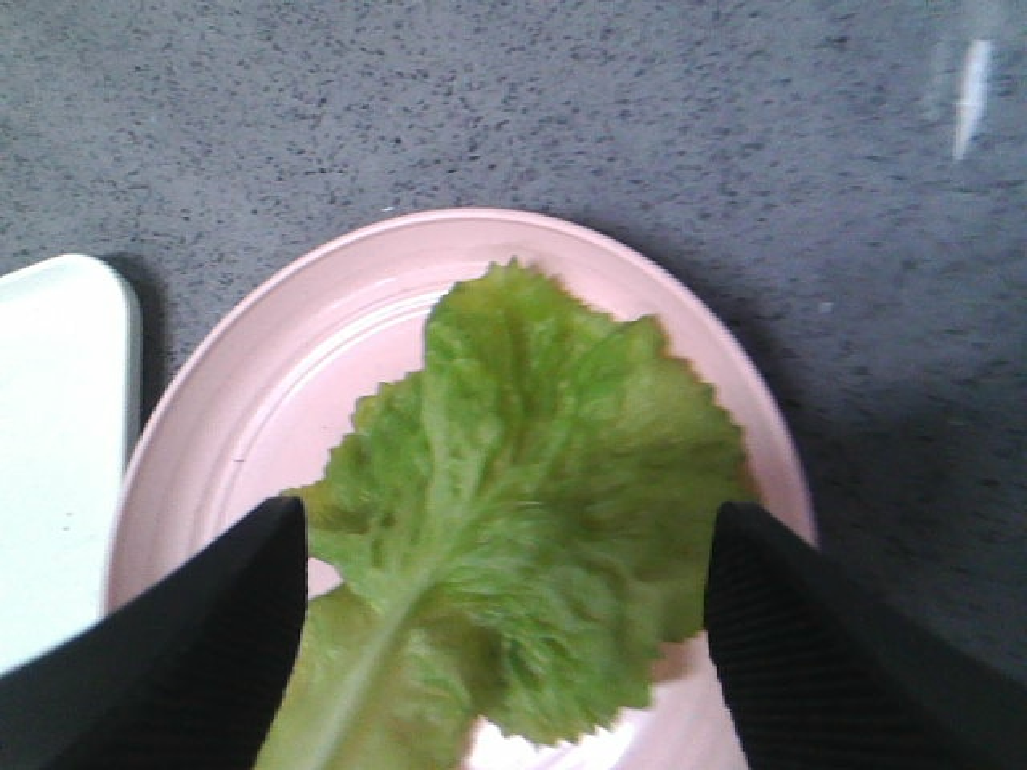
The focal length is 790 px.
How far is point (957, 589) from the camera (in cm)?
18.5
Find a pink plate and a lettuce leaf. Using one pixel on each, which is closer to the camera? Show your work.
Pink plate: at (211, 435), depth ≈ 24.7 cm
Lettuce leaf: at (530, 483), depth ≈ 20.9 cm
Depths: 20.9 < 24.7
Closer: lettuce leaf
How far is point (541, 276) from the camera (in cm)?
22.2
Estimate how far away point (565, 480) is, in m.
0.21
